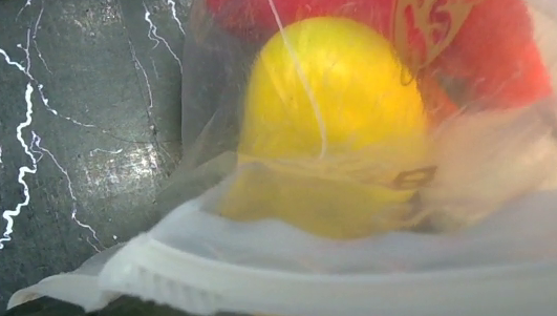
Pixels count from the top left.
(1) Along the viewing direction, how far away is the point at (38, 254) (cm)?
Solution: Depth: 19.0 cm.
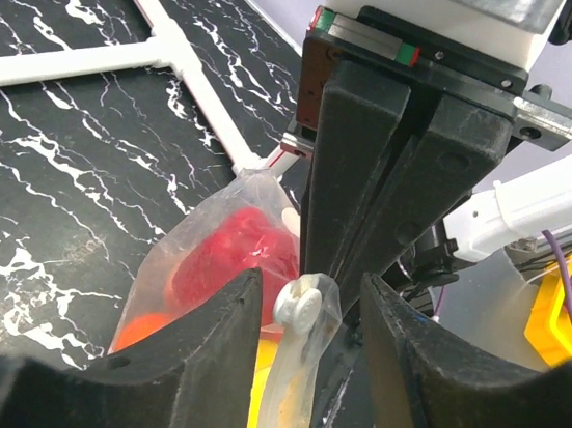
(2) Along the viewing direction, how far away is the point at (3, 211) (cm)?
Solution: Depth: 40.8 cm.
